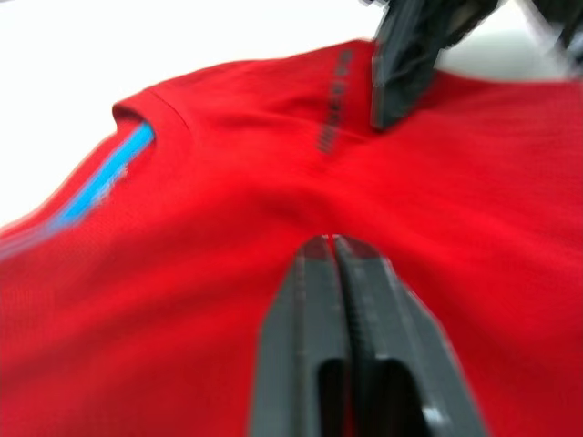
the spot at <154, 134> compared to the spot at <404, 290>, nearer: the spot at <404, 290>
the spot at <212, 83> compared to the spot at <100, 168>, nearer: the spot at <100, 168>
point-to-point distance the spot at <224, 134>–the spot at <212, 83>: 4.1 cm
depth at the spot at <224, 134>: 16.1 cm
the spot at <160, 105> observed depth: 17.1 cm
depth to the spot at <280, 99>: 16.6 cm
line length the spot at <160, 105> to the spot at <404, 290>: 14.9 cm
